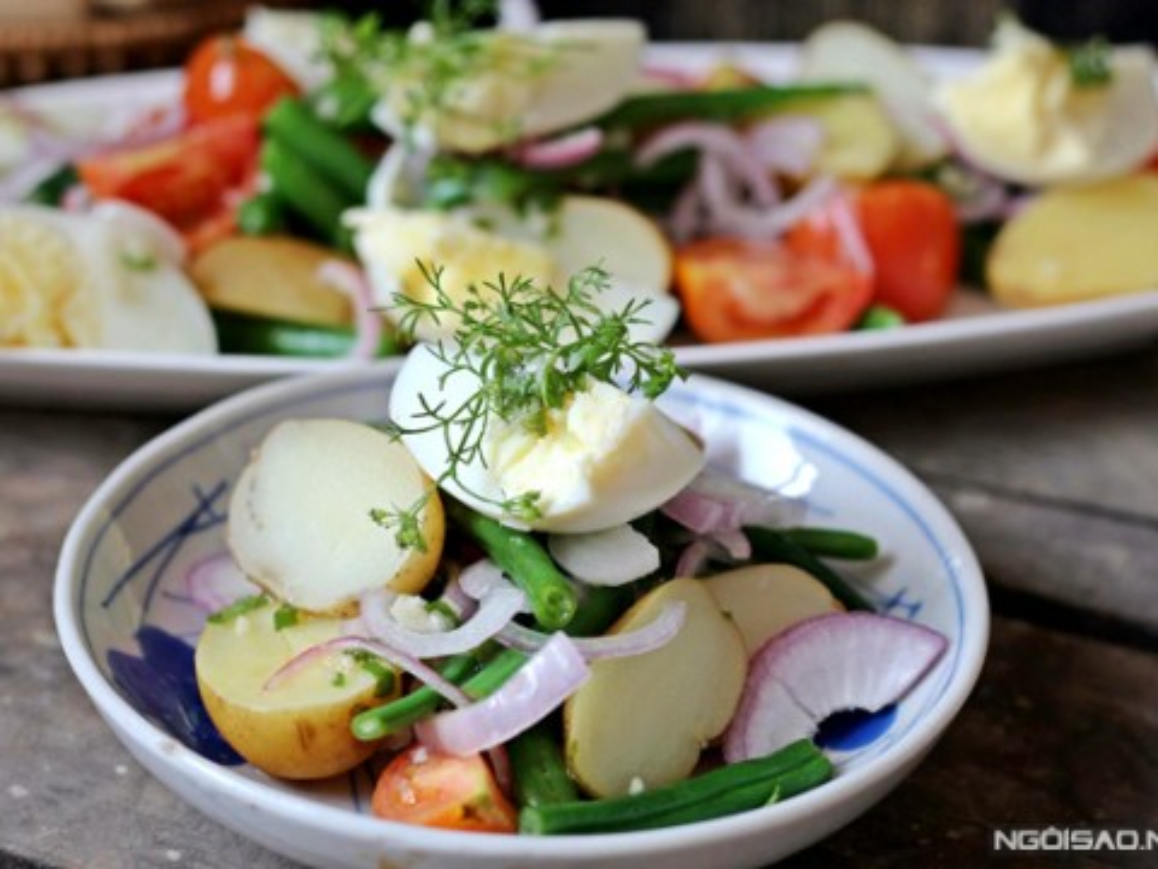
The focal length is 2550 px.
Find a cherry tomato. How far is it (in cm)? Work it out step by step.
Location: (765, 290)
Edge pixels: (676, 283), (869, 298)
Size in the image = sqrt((869 - 676)^2 + (298 - 283)^2) = 194 px
Real size ≈ 4.5 cm
Depth = focal length * real size / size in the image = 2550 * 4.5 / 194 = 59.1 cm
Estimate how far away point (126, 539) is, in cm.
44.4
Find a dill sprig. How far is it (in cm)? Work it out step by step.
Location: (522, 365)
Edge pixels: (372, 515), (645, 300)
Size in the image = sqrt((645 - 372)^2 + (515 - 300)^2) = 347 px
Real size ≈ 5.5 cm
Depth = focal length * real size / size in the image = 2550 * 5.5 / 347 = 40.4 cm
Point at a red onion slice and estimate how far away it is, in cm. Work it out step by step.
Location: (826, 677)
Edge pixels: (724, 735), (930, 628)
Size in the image = sqrt((930 - 724)^2 + (735 - 628)^2) = 232 px
Real size ≈ 3.8 cm
Depth = focal length * real size / size in the image = 2550 * 3.8 / 232 = 41.8 cm
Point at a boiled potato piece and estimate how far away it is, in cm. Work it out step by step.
Location: (657, 698)
Edge pixels: (587, 790), (720, 611)
Size in the image = sqrt((720 - 587)^2 + (790 - 611)^2) = 223 px
Real size ≈ 3.5 cm
Depth = focal length * real size / size in the image = 2550 * 3.5 / 223 = 40.0 cm
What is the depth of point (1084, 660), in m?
0.47
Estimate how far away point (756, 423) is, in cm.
47.9
